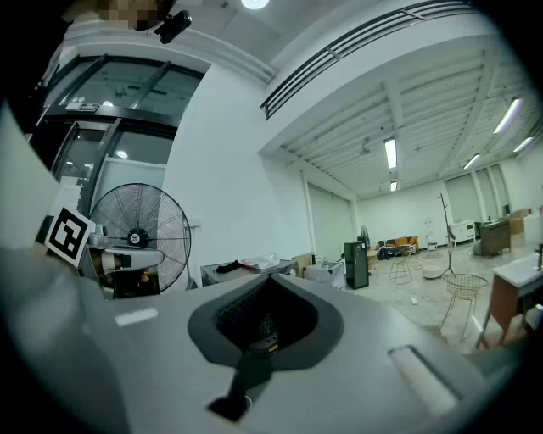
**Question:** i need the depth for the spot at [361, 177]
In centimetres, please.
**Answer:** About 343.2 cm

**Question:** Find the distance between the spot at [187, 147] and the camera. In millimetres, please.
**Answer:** About 1224 mm

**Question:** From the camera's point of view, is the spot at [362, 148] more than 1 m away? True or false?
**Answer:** True

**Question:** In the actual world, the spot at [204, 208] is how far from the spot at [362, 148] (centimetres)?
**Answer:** About 245.6 cm

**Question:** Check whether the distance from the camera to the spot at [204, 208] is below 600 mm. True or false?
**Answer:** False

